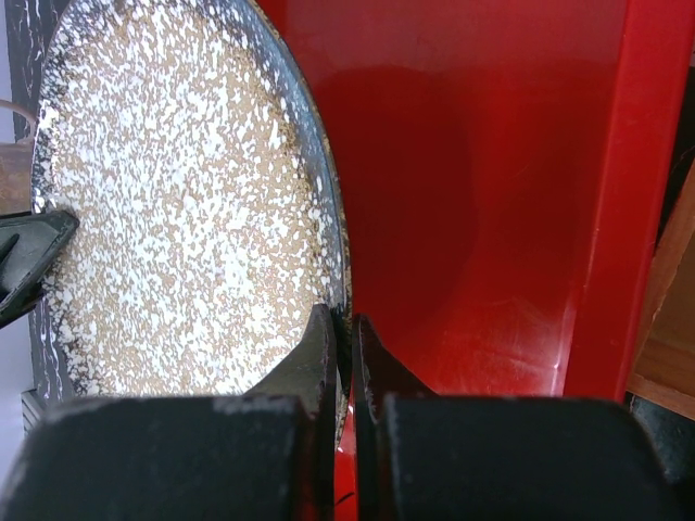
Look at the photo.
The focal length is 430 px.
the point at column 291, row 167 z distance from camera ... 6 in
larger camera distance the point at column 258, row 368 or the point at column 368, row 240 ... the point at column 368, row 240
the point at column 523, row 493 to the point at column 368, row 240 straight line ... 8 in
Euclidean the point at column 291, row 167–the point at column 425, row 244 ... 4 in
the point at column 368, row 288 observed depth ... 10 in
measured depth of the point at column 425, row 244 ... 9 in
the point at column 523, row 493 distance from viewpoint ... 1 in
